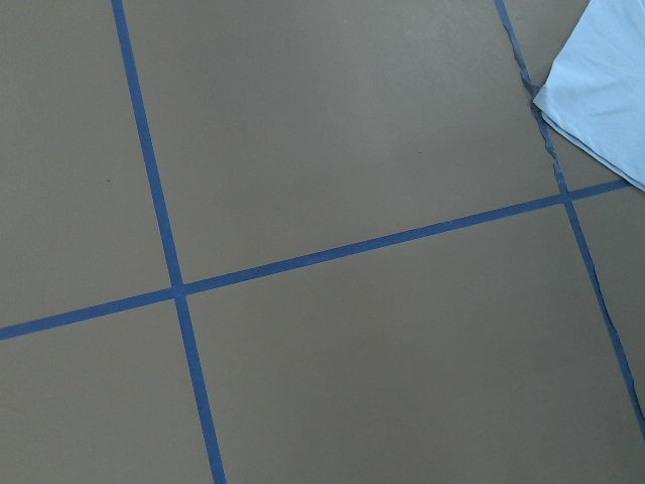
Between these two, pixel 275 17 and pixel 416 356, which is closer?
pixel 416 356

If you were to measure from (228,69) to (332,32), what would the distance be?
11.5 centimetres

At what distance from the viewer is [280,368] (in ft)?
1.38

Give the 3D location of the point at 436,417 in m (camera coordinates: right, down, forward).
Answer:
(0.105, 0.160, 0.432)

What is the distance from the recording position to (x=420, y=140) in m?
0.48

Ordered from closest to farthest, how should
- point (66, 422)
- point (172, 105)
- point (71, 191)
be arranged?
point (66, 422) < point (71, 191) < point (172, 105)

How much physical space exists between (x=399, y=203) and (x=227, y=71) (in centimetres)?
21.4

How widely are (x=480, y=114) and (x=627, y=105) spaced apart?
0.18 meters

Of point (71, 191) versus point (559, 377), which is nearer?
point (71, 191)

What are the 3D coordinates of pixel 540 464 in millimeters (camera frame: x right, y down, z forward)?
(204, 206, 438)

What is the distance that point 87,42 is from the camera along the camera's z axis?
1.467ft

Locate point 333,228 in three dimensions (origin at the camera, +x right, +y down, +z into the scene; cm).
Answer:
(1.0, -1.6, 45.0)

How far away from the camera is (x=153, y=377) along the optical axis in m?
0.40

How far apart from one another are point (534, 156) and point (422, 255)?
0.550 ft

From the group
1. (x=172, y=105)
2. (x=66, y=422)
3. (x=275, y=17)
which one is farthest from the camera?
(x=275, y=17)

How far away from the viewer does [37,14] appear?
44.5 cm

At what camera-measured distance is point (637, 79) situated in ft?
1.75

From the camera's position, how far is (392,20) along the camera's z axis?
0.50 m

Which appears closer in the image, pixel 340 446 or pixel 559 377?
pixel 340 446

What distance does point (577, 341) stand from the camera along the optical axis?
465mm

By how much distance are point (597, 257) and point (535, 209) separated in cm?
8.1

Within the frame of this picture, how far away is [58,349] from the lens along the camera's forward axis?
0.40m

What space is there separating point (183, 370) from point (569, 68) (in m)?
0.51
